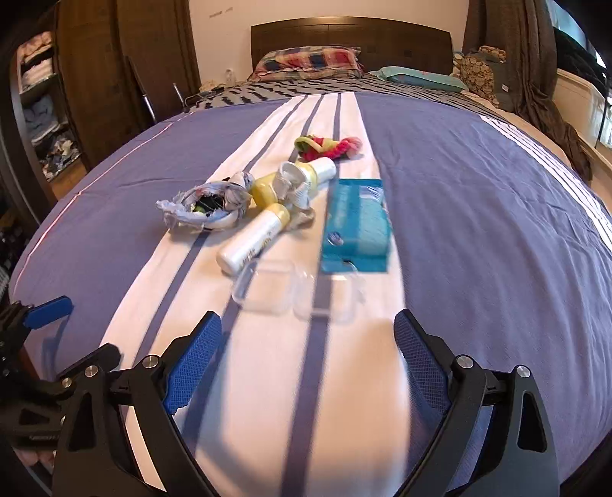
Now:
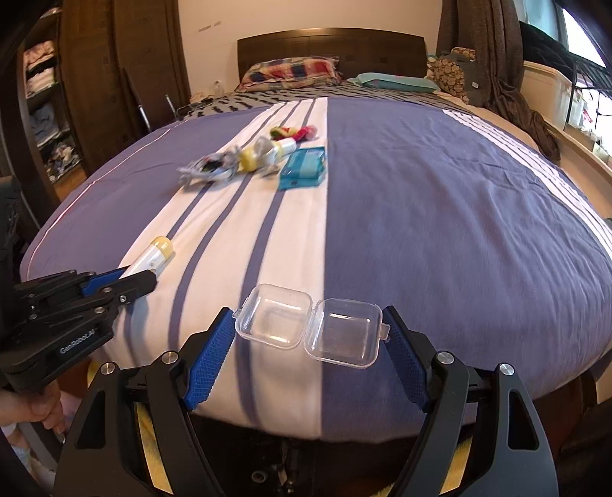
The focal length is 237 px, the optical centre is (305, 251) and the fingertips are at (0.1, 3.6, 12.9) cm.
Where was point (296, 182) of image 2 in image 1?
[351, 260]
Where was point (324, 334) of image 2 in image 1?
out of view
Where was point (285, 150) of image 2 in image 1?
[321, 177]
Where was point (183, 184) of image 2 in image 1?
[169, 226]
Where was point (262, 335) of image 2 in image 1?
out of view
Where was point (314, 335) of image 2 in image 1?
out of view
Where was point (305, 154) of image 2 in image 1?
[360, 200]
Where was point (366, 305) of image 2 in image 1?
out of view
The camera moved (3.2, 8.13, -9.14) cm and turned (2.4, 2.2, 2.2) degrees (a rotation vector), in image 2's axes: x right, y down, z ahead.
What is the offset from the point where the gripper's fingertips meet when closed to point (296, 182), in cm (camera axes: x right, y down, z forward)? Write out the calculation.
Match in image 1: (351, 260)
Lens distortion: small
With the camera's turn undone = (351, 260) rotated by (-2.4, -2.2, -2.2) degrees = (342, 268)
Shift in y = 268 - 182 = 86 px
Pixels from centre = 268 - 251 = 17 px
Depth = (focal length × move down - pixels from centre × move ahead) / shift = (237 × 8.13 - 17 × (-9.14)) / 86 = (1926.81 - (-155.38)) / 86 = 2082.19 / 86 = 24.2 cm
Right of the camera ≈ -0.9 cm
Down from the camera ≈ -7.4 cm
From the fingertips = (right, down, depth) - fingertips = (-0.9, -7.4, 24.2) - (0.1, 3.6, 12.9) = (-1.0, -11.0, 11.3) cm
Would closing now pinch that exact spot? no
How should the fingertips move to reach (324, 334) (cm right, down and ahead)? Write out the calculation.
Match in image 1: out of view, so can't triangulate
Estimated depth ≈ 11.3 cm
Right of the camera = (x - centre x) × depth / focal length = (324 - 305) × 11.3 / 237 = 0.9 cm
Down from the camera = (y - centre y) × depth / focal length = (334 - 251) × 11.3 / 237 = 4.0 cm
From the fingertips = (right, down, depth) - fingertips = (0.9, 4.0, 11.3) - (0.1, 3.6, 12.9) = (0.8, 0.4, -1.6) cm
Would closing now pinch that exact spot? yes
